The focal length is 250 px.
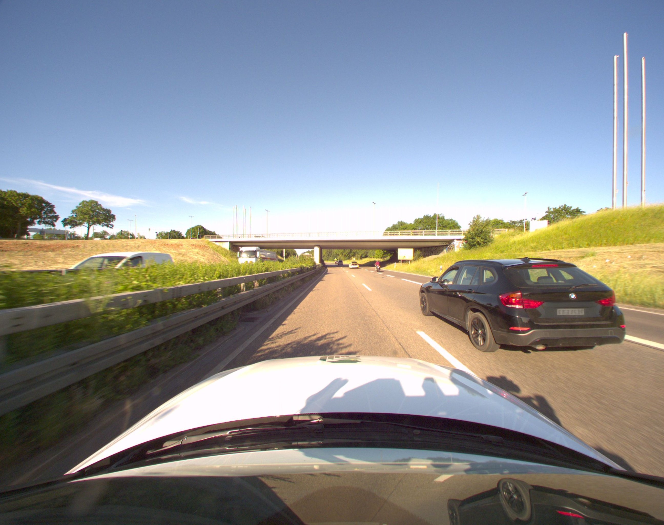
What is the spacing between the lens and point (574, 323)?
2.82m

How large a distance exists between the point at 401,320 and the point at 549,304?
3.58 m

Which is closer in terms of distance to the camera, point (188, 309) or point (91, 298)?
point (91, 298)

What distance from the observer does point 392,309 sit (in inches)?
305

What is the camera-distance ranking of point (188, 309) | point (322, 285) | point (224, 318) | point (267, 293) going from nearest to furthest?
point (188, 309)
point (224, 318)
point (267, 293)
point (322, 285)

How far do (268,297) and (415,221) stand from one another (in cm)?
7576

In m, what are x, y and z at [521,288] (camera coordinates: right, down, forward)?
(2.51, 0.36, 3.38)

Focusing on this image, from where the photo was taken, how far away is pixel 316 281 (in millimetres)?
18816

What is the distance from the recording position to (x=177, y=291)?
4.13 metres

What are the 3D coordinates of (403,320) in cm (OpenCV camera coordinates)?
(168, 147, 626)

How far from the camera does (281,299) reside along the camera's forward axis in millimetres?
9734

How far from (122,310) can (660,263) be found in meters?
21.3

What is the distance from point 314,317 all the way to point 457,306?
3.58 meters

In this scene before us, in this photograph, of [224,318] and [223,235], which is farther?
[223,235]

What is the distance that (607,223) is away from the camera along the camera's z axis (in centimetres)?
2273

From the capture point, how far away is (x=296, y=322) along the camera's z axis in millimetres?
6224

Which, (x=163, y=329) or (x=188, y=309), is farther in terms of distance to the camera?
(x=188, y=309)

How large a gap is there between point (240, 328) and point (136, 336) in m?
2.70

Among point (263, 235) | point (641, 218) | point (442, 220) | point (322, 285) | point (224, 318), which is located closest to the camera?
point (224, 318)

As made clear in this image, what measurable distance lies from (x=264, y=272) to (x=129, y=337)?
6065mm

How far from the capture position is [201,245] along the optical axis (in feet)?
200

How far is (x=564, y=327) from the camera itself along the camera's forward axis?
106 inches

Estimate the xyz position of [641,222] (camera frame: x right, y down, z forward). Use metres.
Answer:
(25.28, -3.18, 20.60)
